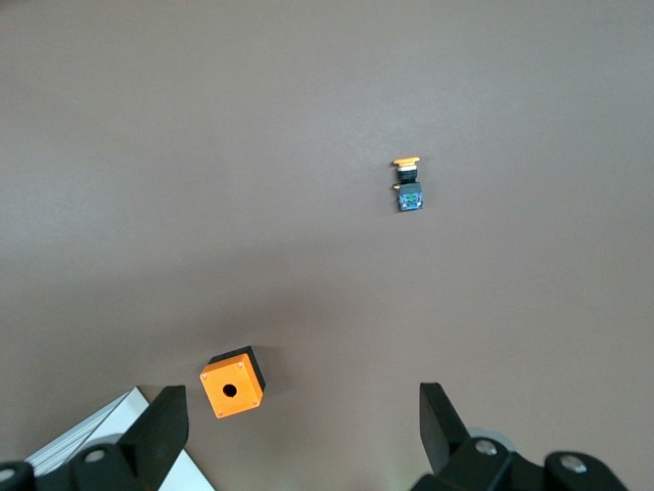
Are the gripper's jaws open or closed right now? The jaws are open, with a wide gap between them.
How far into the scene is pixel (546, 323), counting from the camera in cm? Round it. 64 cm
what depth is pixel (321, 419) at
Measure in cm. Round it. 67 cm
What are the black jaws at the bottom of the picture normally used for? They are normally used to grip and pick up objects.
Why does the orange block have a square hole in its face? The hole is round, not square.
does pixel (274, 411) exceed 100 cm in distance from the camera No
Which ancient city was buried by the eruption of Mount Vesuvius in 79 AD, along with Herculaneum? Pompeii
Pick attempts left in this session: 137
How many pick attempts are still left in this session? There are 137 pick attempts left in this session.
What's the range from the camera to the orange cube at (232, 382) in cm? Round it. 60 cm
